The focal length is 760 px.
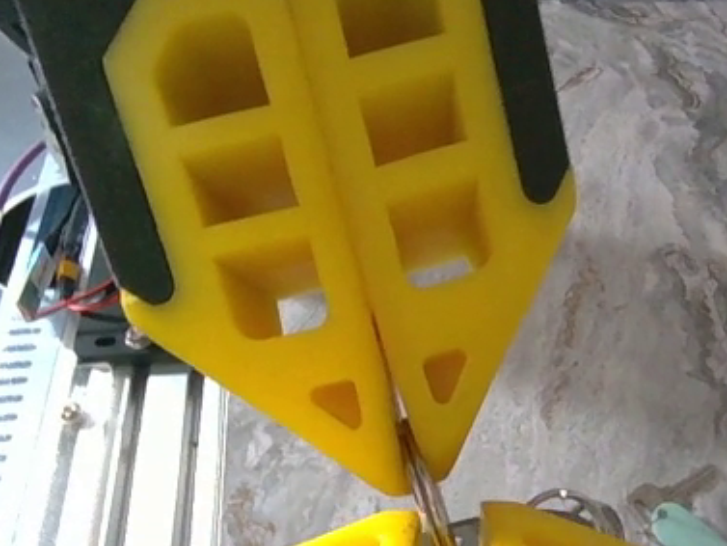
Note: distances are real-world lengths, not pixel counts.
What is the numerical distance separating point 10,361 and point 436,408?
39.3 cm

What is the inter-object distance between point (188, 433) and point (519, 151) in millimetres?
343

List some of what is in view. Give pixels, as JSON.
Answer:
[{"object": "keyring", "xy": [427, 504]}]

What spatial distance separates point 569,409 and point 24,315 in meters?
0.30

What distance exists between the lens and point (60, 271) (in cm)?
45.5

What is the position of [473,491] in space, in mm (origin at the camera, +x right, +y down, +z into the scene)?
(54, 106, 366)

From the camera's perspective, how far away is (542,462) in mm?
374

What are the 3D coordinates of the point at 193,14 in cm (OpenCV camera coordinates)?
(-1.7, -2.6, 7.8)

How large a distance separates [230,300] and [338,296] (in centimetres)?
1.2

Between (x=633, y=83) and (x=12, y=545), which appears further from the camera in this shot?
(x=633, y=83)

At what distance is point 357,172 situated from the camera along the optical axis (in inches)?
3.16

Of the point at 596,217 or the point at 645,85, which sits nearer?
the point at 596,217

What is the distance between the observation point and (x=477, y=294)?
8.3 cm

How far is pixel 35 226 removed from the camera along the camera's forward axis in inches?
19.36

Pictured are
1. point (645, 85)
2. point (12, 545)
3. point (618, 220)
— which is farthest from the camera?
point (645, 85)

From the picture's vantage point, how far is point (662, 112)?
553mm

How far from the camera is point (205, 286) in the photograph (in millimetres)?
82

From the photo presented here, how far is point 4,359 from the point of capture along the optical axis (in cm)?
42.5
